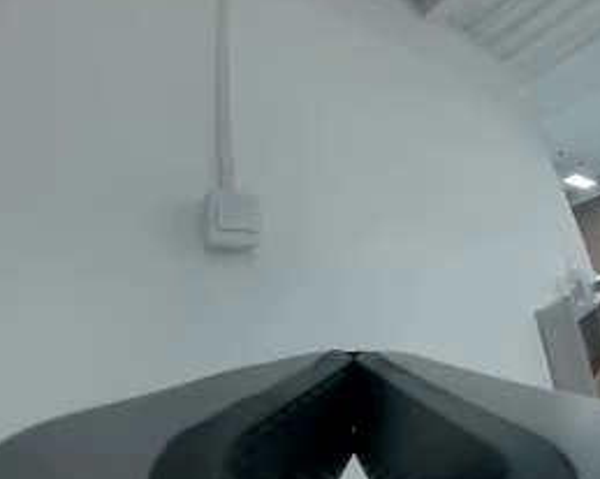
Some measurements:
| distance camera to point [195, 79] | 63.7 cm. |
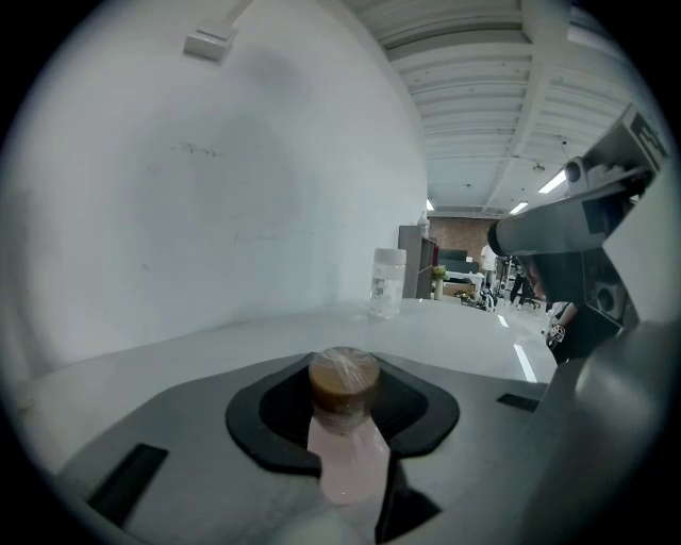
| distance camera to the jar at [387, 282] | 30.9 cm. |
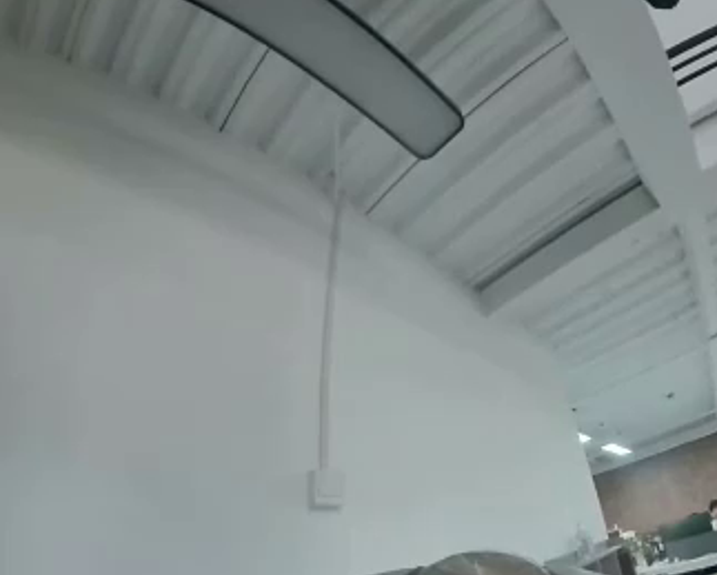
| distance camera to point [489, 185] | 156.2 cm. |
